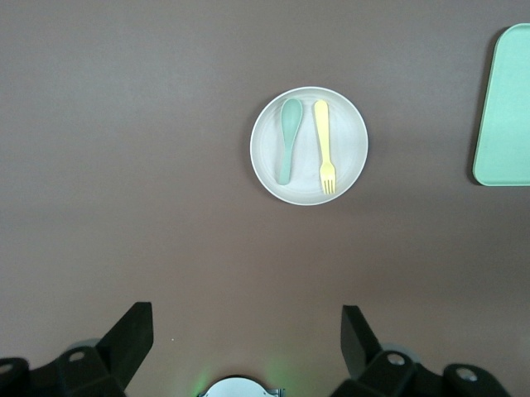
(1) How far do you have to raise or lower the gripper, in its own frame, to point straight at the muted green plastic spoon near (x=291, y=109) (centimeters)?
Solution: The up/down offset of the muted green plastic spoon near (x=291, y=109) from the tool axis, in gripper coordinates, is 18.1 cm up.
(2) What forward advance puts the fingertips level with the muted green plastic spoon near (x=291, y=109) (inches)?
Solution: Roughly 14.9 in ahead of the tips.
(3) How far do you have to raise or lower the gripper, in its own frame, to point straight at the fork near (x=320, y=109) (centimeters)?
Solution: The up/down offset of the fork near (x=320, y=109) from the tool axis, in the end effector's frame, is 18.3 cm up.
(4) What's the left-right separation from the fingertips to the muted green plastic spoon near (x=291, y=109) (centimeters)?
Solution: Roughly 4.9 cm right for the muted green plastic spoon near (x=291, y=109).
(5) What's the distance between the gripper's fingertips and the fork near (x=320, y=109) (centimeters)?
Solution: Approximately 44.1 cm.
